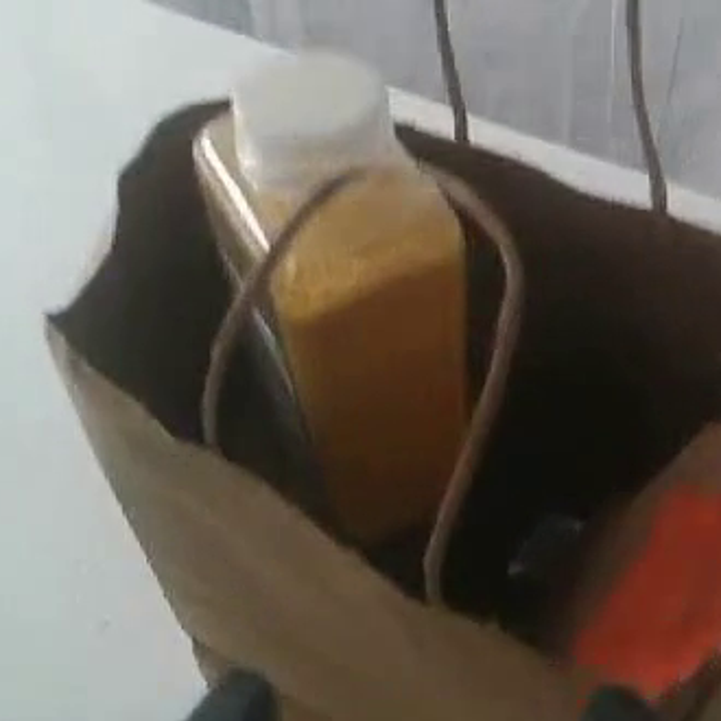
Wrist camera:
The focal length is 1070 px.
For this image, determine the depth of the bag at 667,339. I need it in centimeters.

About 34.6 centimeters from the camera.

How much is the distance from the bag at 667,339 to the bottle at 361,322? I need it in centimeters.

Straight line: 11.4 centimeters.

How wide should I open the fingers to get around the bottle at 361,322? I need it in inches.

It's about 2.2 inches across.

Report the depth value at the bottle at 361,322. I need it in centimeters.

28.2 centimeters.

